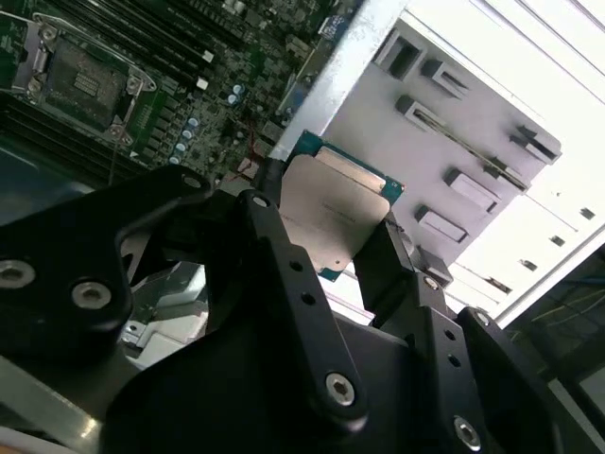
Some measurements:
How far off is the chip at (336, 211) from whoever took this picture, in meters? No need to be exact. Roughly 0.14 meters.
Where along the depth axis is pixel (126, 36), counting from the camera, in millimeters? Around 300 millimeters.
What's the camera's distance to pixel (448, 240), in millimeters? Close to 397 millimeters.
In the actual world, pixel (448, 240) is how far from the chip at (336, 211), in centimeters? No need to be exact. I get 29 centimeters.
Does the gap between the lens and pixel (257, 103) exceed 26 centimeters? Yes
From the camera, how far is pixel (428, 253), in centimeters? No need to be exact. The camera is 41 centimeters from pixel (428, 253).
